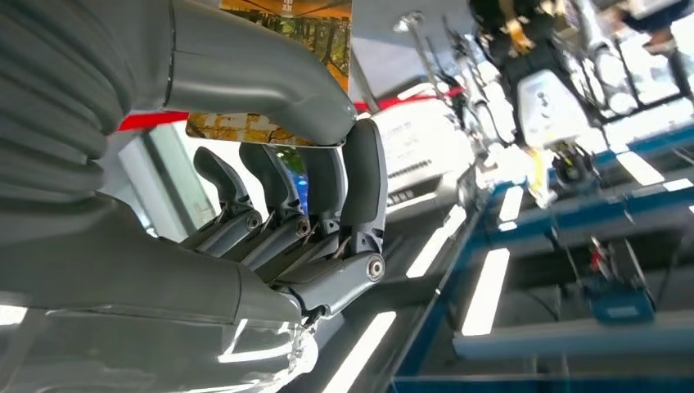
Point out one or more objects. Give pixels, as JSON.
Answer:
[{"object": "card", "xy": [282, 21]}]

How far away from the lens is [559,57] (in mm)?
1799

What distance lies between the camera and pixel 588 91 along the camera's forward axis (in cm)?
183.0
